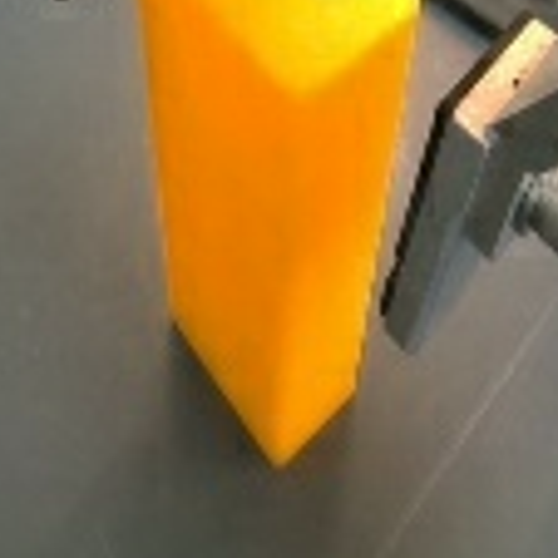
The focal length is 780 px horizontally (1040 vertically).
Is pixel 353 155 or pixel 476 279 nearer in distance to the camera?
pixel 353 155

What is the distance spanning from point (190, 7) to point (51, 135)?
0.13 m

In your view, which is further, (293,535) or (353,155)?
(293,535)

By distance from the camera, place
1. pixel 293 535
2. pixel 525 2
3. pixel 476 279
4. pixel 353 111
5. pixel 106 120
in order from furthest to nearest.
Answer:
pixel 525 2, pixel 106 120, pixel 476 279, pixel 293 535, pixel 353 111

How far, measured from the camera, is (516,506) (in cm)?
20.1

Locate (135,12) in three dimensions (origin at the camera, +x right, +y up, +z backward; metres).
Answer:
(-0.052, 0.073, -0.276)

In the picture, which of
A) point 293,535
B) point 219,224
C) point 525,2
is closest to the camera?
point 219,224

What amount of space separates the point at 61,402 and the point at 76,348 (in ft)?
0.04

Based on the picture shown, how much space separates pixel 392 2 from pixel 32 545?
0.13 m

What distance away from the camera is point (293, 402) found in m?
0.18

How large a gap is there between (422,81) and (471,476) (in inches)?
4.16

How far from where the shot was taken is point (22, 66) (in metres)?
0.26

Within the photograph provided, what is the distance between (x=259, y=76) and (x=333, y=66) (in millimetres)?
12

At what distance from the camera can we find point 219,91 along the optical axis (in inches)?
5.46

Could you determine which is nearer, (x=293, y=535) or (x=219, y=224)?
(x=219, y=224)

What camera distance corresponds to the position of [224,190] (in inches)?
6.09

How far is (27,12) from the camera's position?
10.79 inches

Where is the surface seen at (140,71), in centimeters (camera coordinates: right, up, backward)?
(-4.8, 5.4, -26.3)

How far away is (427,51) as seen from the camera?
27.0 cm

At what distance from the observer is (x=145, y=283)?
0.23 metres

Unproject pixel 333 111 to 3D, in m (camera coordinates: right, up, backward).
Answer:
(0.009, 0.021, -0.128)

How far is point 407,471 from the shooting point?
0.20 m

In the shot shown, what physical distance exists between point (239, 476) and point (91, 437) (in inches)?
1.58
